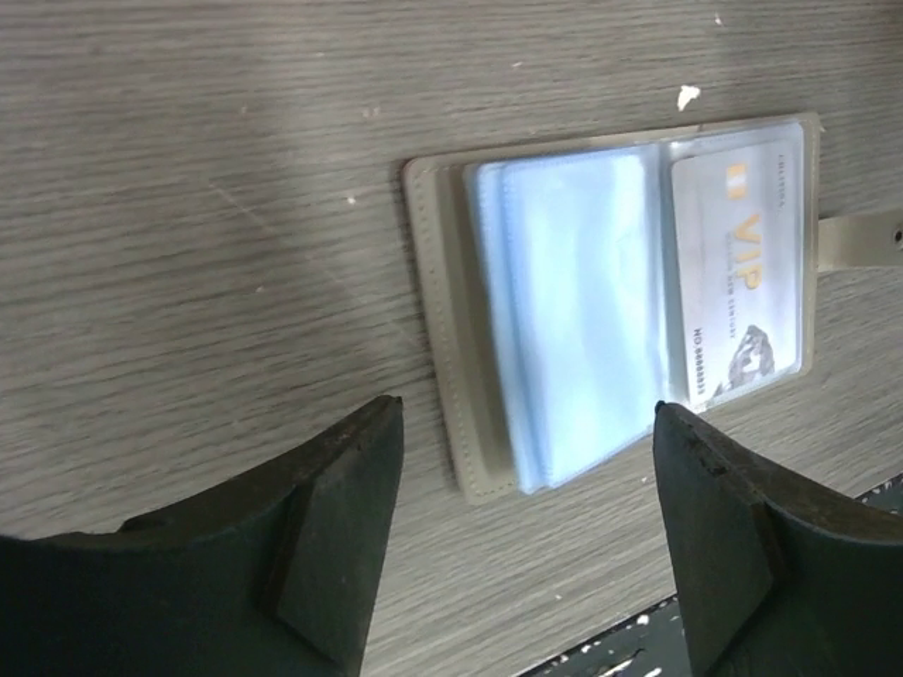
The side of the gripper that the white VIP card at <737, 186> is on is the right.
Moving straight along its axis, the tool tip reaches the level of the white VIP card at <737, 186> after 90 millimetres.
